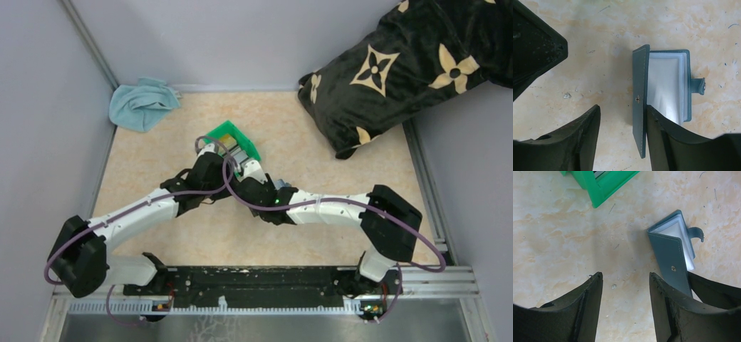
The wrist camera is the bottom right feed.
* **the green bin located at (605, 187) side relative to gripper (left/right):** left
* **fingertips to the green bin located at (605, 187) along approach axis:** 9 centimeters
